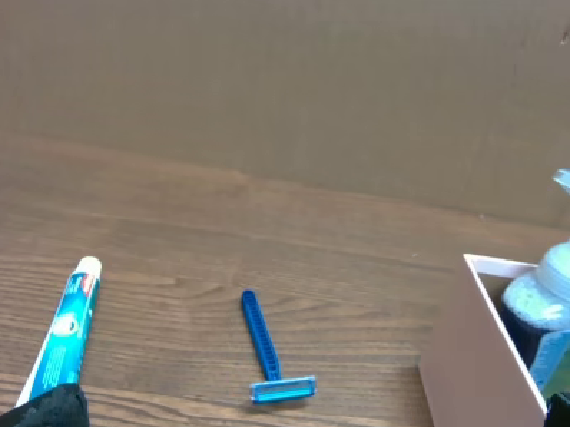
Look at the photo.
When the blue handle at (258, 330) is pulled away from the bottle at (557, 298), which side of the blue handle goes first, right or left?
left
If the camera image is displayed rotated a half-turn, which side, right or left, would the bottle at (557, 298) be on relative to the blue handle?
left
